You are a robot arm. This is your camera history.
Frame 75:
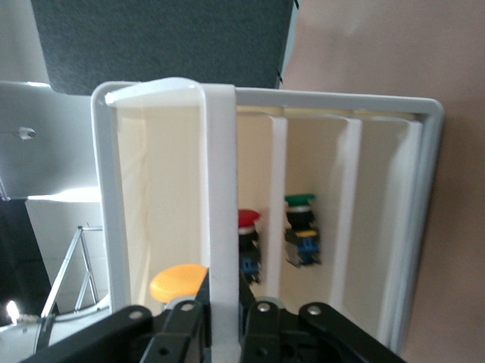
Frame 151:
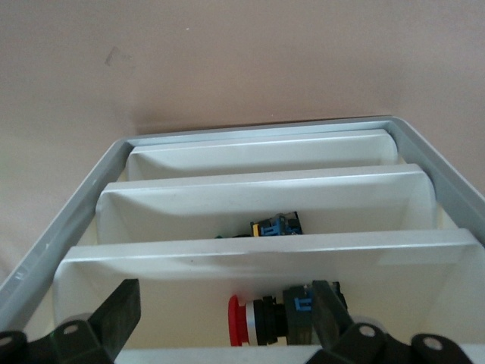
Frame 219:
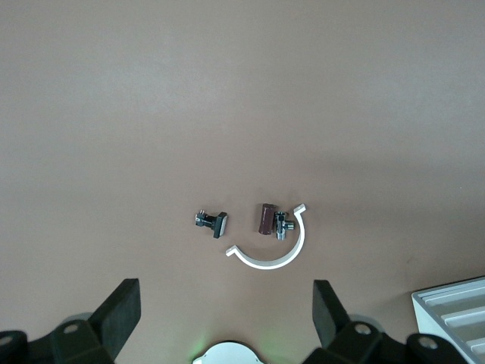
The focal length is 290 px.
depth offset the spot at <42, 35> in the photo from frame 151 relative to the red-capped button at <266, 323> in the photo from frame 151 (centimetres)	6.4
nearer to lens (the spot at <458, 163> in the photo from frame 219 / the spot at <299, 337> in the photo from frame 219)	spot at <458, 163> in the photo from frame 219
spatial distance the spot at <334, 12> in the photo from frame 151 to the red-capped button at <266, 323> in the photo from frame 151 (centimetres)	24.1
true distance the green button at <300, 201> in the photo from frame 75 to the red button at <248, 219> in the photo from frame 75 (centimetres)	6.3
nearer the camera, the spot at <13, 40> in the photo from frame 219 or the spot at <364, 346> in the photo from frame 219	spot at <364, 346> in the photo from frame 219
